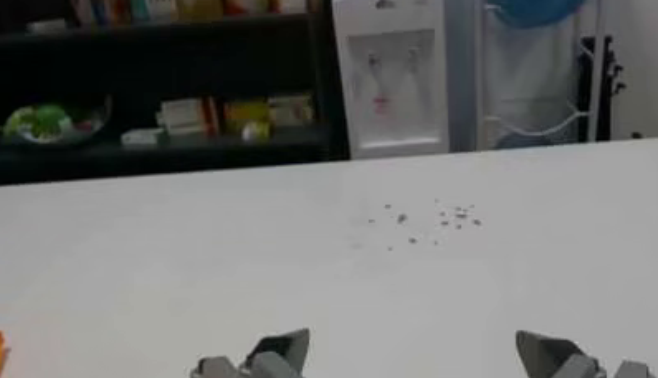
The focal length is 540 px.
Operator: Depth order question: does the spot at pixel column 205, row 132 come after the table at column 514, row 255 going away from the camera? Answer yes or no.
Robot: yes
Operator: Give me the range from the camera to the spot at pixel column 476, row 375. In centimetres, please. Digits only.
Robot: 31.2
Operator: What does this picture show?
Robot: It shows a white tabletop with small dark bits scattered on it, seen from above a pair of gripper tips, with a dark shelf and a water dispenser behind.
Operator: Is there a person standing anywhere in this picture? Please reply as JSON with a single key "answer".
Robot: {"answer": "no"}
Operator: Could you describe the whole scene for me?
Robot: A broad white surface fills most of the view, with a scattering of small dark crumbs or bits on it and two dark gripper tips poking in at the bottom. Behind it is a dark shelf holding boxes and other small items, next to a white water dispenser. On the right is a white rack with a large blue rounded object on it.
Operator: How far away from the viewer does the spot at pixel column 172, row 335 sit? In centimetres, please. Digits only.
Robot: 39.6
